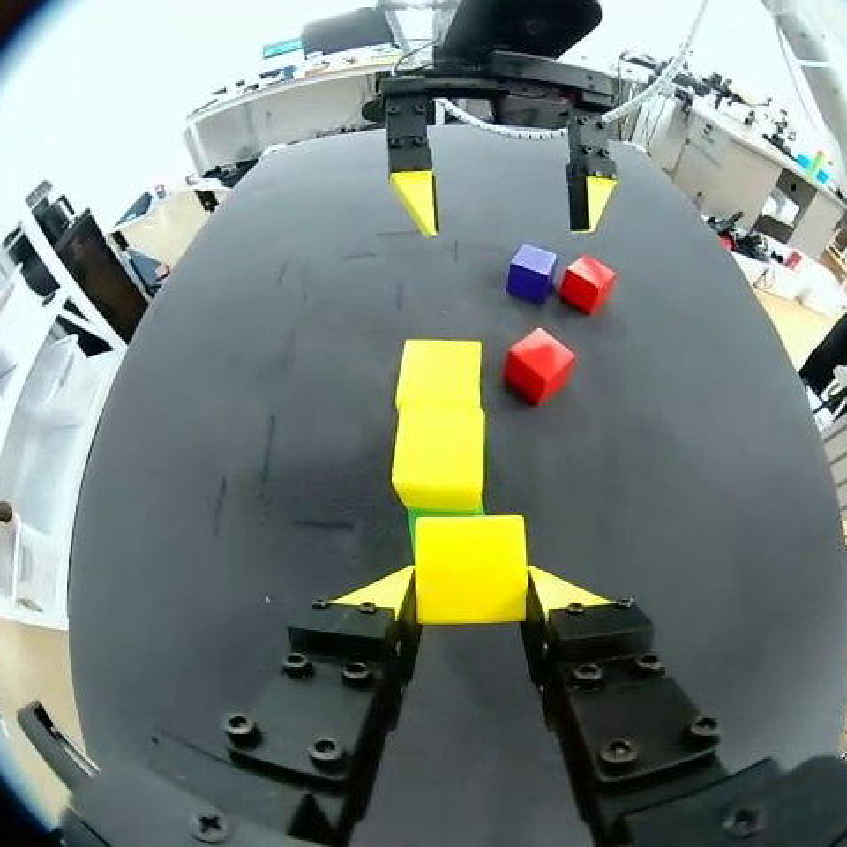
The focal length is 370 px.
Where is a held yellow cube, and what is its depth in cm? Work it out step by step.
Location: (470, 570)
Endpoints: (415, 569), (528, 569)
Apparent span = 528 − 415 = 113 px
Actual span ≈ 3.2 cm
Depth = focal length × actual span ÷ apparent span = 370 × 3.2 ÷ 113 = 10.5 cm
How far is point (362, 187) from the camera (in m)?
0.365
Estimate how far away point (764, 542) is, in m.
0.196
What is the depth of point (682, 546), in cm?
19.7
